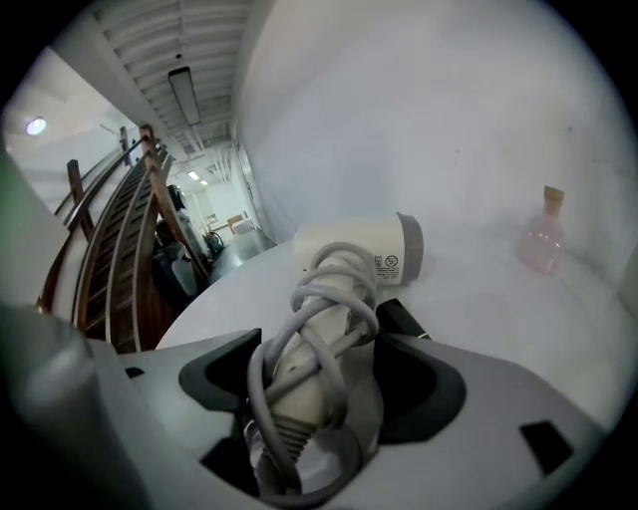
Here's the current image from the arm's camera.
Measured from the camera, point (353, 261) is 11.5 cm away.
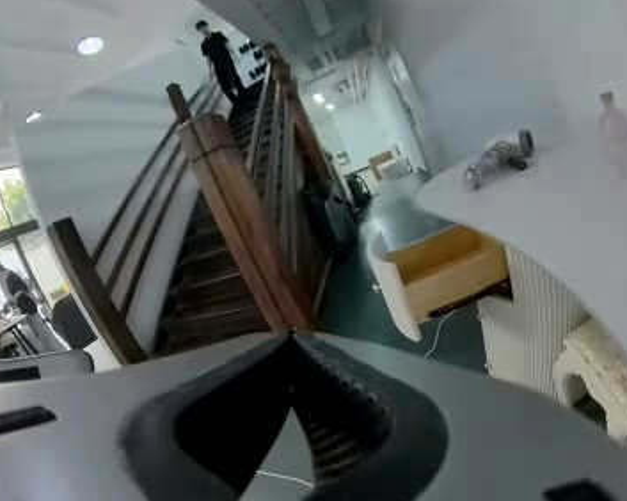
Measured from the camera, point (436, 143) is 256.2 cm away.
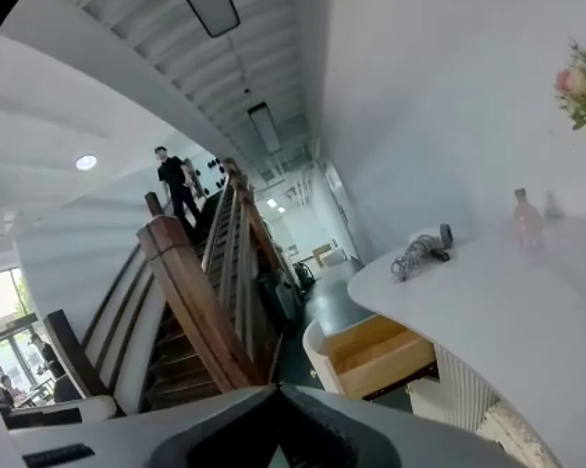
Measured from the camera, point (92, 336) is 118.0 cm away.
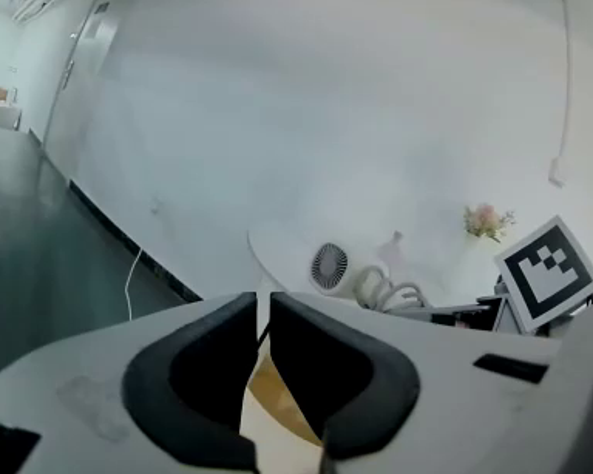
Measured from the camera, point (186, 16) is 91.8 cm away.
